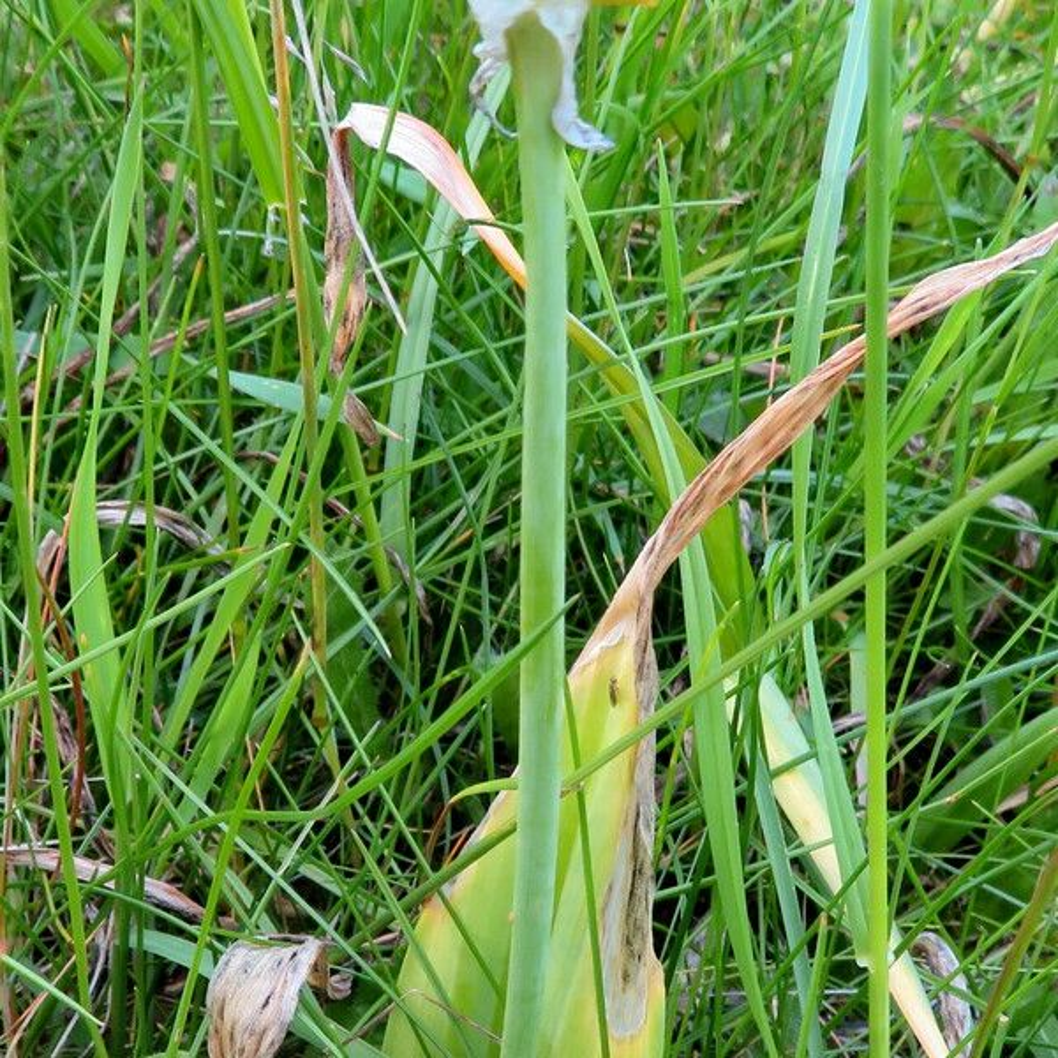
the plant stem at pixel 538,524 camera depth	41 cm.
